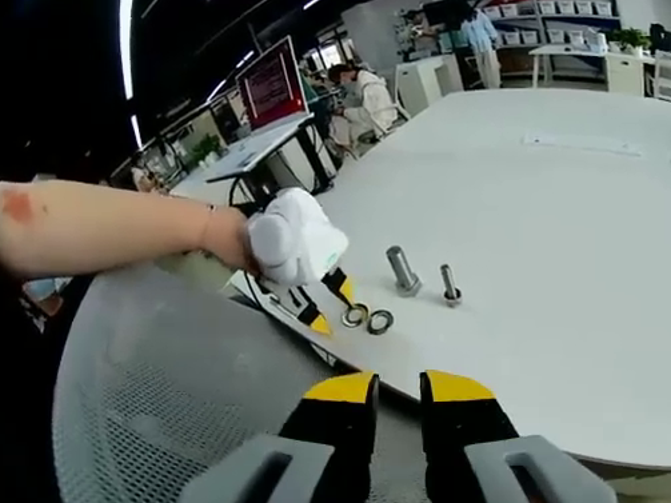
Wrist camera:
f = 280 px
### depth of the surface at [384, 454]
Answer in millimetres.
213 millimetres, roughly.

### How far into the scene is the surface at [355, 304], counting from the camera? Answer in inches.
About 14.8 inches.

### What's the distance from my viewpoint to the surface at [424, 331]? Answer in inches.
Roughly 11.7 inches from the viewpoint.

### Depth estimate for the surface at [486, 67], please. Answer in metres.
3.032 metres or so.

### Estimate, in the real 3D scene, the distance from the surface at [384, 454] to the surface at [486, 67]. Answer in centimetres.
Roughly 454.4 centimetres.

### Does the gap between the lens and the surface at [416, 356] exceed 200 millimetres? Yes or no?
yes

